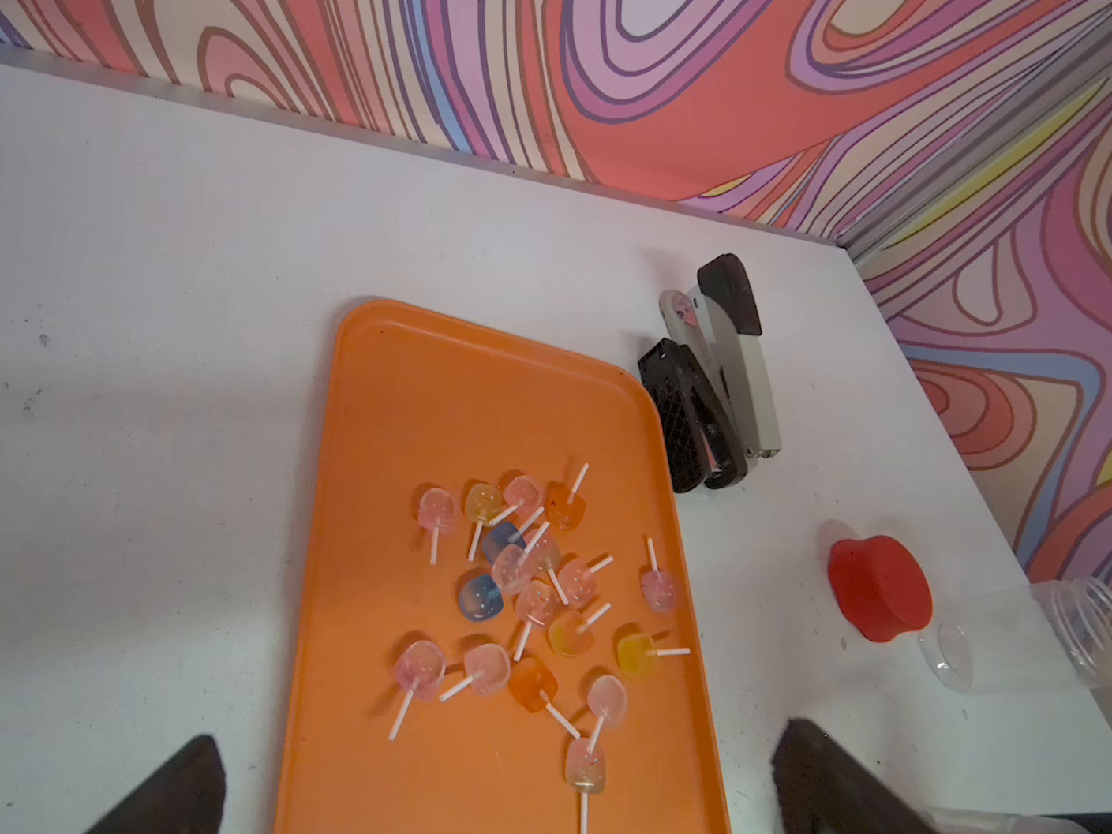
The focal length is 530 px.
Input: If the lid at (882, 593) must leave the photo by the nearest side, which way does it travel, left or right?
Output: right
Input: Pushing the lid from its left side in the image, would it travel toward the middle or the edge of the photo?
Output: the edge
